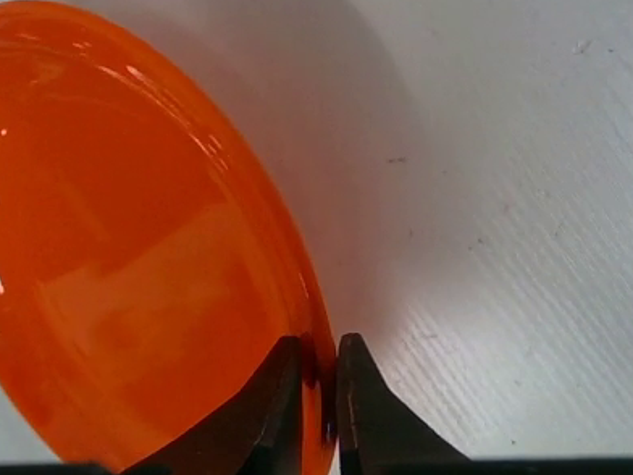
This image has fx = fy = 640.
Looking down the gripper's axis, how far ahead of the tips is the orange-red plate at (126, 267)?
about 3.6 centimetres

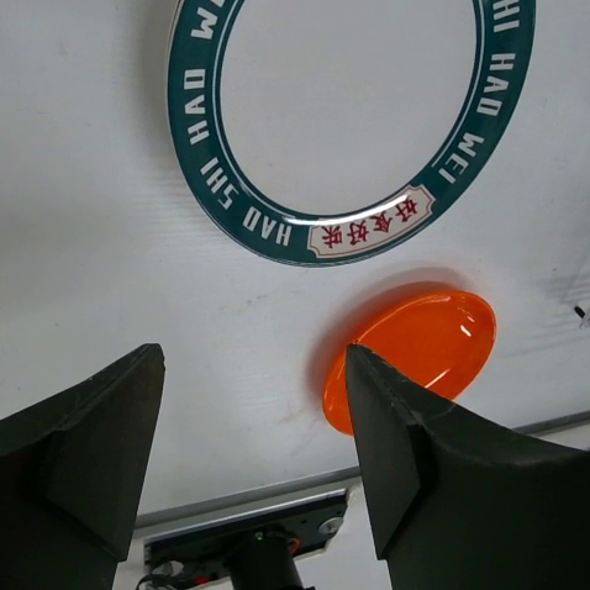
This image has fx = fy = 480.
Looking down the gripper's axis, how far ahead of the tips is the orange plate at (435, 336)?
about 13.1 centimetres

